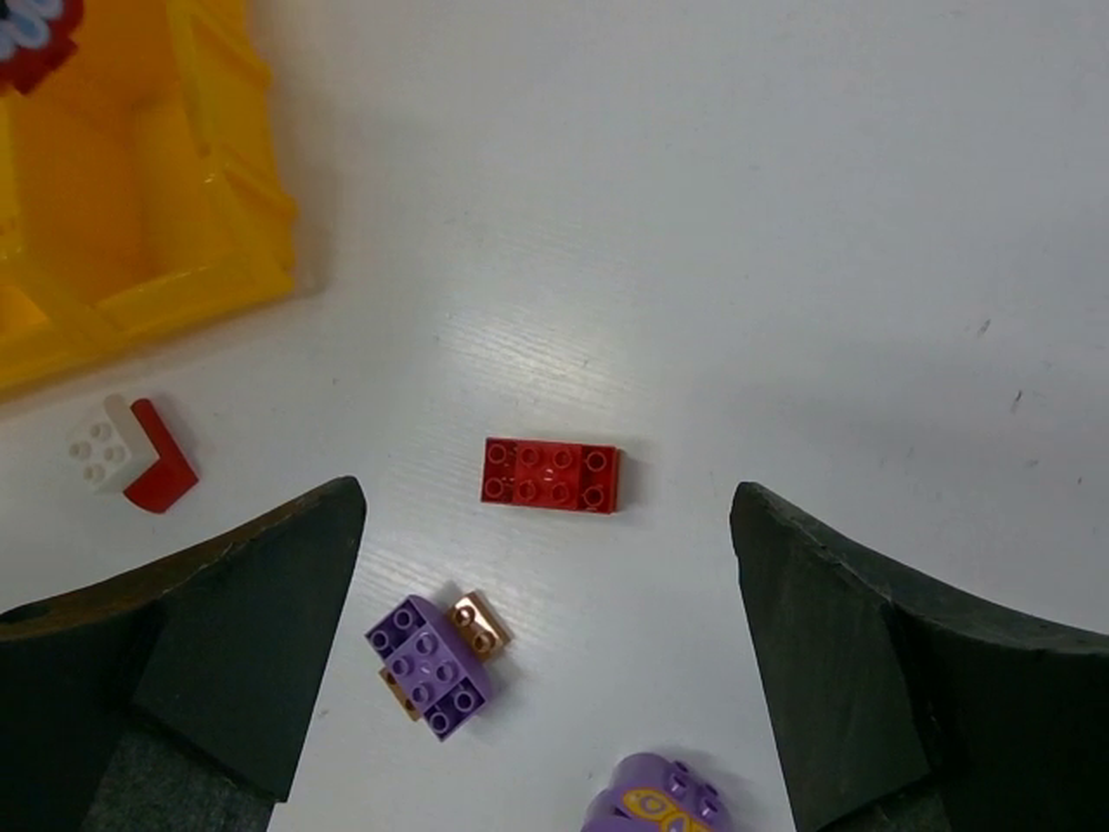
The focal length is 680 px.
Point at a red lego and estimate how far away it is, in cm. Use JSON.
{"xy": [544, 475], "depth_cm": 32.3}
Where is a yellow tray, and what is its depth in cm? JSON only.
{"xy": [148, 212], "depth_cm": 41.7}
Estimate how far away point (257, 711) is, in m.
0.103
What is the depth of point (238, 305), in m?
0.371
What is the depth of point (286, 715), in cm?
11.2
